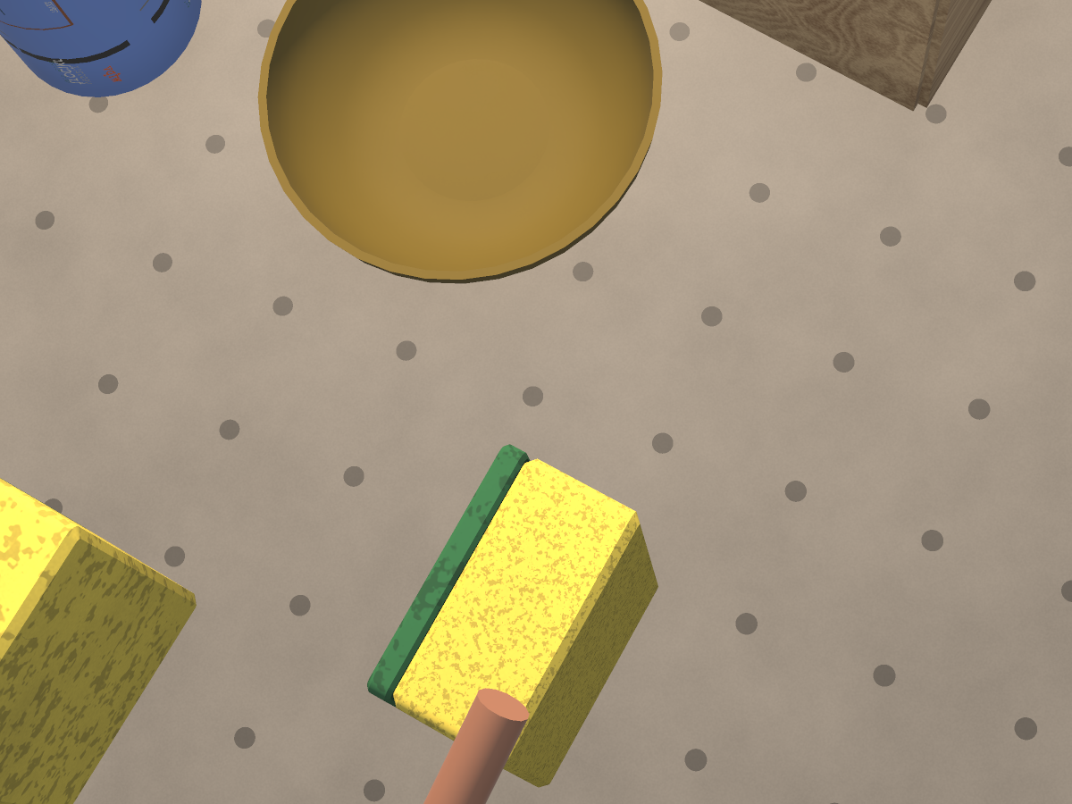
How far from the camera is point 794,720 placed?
0.675m

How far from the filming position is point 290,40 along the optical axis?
714 mm

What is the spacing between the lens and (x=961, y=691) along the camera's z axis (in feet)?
2.203

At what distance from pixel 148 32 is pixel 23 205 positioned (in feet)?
0.275

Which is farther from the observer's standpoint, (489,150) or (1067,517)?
(489,150)

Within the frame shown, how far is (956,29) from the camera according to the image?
26.85 inches

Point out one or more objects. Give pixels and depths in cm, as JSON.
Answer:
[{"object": "sponge", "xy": [523, 610], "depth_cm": 43.0}]

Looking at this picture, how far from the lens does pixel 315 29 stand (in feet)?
2.373

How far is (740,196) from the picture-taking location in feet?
2.366

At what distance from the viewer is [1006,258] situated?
27.78 inches

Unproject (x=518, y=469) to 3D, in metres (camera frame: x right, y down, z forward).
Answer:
(-0.004, 0.015, 0.438)

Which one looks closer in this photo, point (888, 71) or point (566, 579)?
point (566, 579)

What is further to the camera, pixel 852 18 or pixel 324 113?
pixel 324 113

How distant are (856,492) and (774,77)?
0.514 feet

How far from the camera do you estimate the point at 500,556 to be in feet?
1.421

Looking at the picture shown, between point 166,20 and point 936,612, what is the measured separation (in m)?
0.345

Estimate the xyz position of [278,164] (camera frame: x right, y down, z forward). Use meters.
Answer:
(-0.089, -0.082, 0.693)

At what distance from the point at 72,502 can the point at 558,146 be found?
0.713 ft
